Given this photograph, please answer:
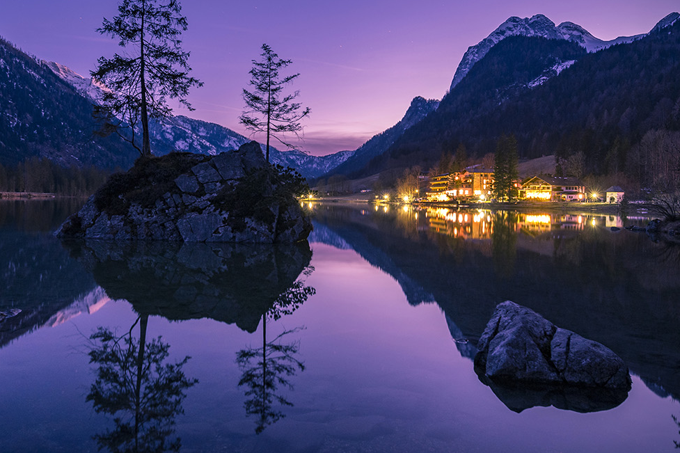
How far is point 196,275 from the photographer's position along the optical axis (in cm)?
1600

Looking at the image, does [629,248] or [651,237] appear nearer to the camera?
[629,248]

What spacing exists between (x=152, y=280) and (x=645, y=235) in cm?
3810

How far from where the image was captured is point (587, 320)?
1244 cm

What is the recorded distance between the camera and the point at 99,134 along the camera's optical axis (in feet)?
97.8

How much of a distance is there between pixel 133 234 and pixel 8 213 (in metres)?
39.8

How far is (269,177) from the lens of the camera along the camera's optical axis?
96.9 ft

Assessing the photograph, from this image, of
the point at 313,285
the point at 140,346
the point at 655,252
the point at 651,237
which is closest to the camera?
the point at 140,346

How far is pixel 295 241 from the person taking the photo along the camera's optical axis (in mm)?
28810

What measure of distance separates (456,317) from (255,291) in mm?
5584

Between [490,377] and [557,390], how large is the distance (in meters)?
0.94

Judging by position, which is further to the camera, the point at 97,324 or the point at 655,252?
the point at 655,252

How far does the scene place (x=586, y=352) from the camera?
28.1 ft

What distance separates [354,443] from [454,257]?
18536mm

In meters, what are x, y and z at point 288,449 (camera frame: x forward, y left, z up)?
(5.47, 0.64, -2.52)

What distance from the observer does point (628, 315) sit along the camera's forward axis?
43.2ft

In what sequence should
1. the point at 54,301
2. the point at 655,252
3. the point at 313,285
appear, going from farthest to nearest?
the point at 655,252 > the point at 313,285 > the point at 54,301

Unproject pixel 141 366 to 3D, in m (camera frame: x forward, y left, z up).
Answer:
(7.53, 3.36, -2.33)

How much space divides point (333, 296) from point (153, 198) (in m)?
18.2

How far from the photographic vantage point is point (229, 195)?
28.6m

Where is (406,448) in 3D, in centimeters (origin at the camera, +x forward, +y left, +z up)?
(584, -69, -255)

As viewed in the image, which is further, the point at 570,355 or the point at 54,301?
the point at 54,301

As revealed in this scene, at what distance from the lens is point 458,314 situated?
42.1ft
